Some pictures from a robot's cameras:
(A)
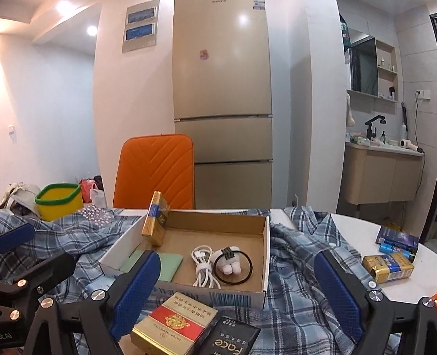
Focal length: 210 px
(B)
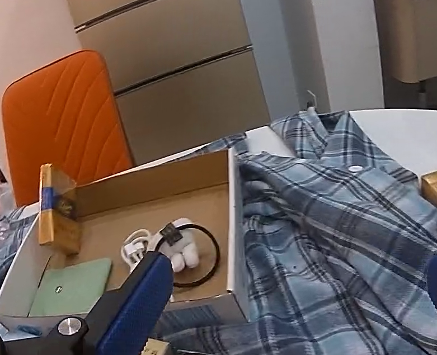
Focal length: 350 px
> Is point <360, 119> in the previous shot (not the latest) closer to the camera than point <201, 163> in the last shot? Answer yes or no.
no
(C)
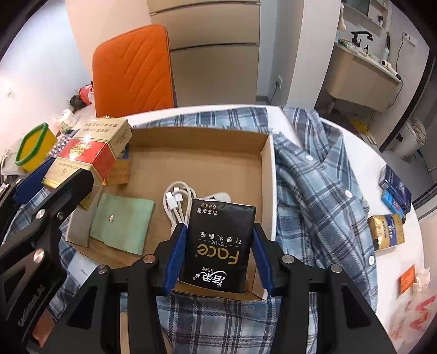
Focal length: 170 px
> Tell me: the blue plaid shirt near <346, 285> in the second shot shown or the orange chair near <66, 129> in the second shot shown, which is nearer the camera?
the blue plaid shirt
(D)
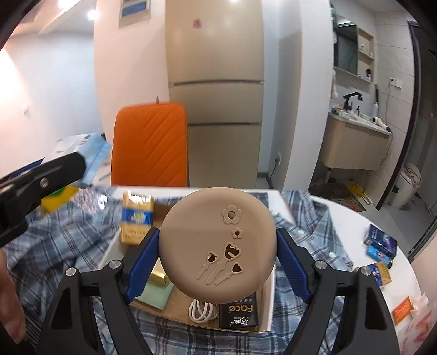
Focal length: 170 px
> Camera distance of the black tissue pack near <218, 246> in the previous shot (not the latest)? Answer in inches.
4.1 inches
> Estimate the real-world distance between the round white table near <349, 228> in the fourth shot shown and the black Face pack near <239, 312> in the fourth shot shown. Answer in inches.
11.7 inches
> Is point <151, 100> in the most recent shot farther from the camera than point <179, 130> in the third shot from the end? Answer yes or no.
yes
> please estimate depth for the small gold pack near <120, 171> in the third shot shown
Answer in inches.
7.6 inches
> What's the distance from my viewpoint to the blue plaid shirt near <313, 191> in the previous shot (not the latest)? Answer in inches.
6.5 inches
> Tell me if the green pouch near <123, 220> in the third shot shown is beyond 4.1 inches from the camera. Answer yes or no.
yes
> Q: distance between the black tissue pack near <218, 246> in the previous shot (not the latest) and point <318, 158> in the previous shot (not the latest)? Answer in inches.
8.0 inches
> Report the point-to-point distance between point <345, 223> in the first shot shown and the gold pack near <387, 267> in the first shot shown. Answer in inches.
7.5 inches
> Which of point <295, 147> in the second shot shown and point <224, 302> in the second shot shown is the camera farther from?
point <295, 147> in the second shot shown
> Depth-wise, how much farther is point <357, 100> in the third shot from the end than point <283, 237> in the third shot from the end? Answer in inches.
36.6 inches
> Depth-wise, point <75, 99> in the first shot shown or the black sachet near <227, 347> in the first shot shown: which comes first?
the black sachet near <227, 347> in the first shot shown
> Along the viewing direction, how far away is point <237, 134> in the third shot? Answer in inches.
7.9 inches
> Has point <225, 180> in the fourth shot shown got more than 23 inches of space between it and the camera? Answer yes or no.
yes
